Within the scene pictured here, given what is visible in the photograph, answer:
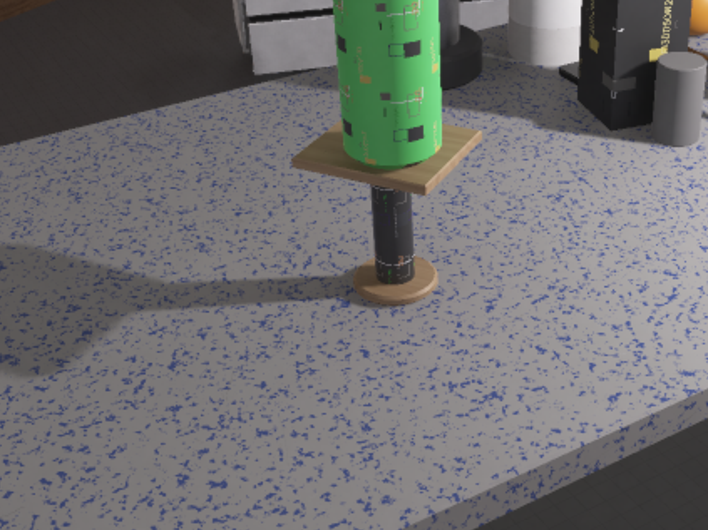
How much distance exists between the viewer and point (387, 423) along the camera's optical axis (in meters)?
0.71

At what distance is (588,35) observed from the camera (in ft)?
3.41

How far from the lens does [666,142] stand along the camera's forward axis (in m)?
1.00

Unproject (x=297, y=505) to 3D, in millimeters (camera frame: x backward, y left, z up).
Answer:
(-658, 32, -136)

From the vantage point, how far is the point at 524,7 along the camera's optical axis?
1.15m

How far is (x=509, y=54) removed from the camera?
47.23 inches

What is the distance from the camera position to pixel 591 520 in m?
1.62

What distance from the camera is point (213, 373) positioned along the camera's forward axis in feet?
2.52

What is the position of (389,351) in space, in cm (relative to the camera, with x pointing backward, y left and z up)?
(-77.4, -2.4, -5.8)

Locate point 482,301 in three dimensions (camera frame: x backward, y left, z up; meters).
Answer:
(-0.817, -0.091, -0.026)

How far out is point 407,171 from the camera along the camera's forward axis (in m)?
0.75

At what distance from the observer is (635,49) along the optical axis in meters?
1.00
